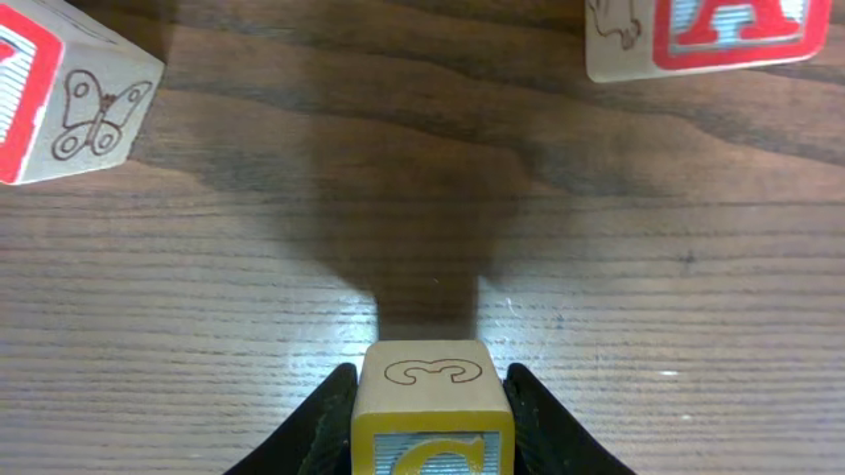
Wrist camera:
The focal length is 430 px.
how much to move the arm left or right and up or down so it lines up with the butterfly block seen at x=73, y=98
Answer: 6.3 centimeters left, then 6.1 centimeters up
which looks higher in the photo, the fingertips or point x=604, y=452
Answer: the fingertips
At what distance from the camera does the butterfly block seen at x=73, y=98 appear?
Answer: 7.7 centimeters
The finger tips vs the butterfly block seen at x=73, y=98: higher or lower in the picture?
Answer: lower
